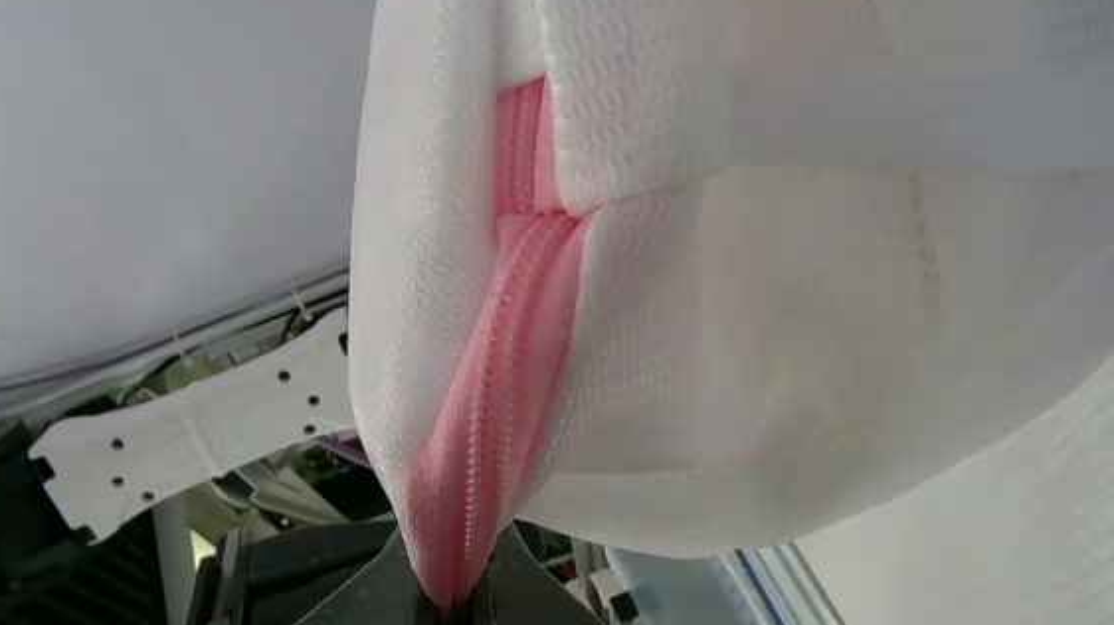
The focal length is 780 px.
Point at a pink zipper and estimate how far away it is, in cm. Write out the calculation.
Position in the image: (473, 471)
Opposite edges: (442, 607), (553, 145)
Apparent span = sqrt((553 - 442)^2 + (607 - 145)^2) = 475 px
Physical span: about 5.5 cm
Distance from the camera = focal length * physical span / apparent span = 780 * 5.5 / 475 = 9.0 cm
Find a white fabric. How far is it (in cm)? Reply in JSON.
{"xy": [834, 135], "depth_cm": 9.9}
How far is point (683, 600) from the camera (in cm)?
60.6
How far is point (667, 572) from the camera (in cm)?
62.9
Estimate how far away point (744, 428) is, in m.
0.118
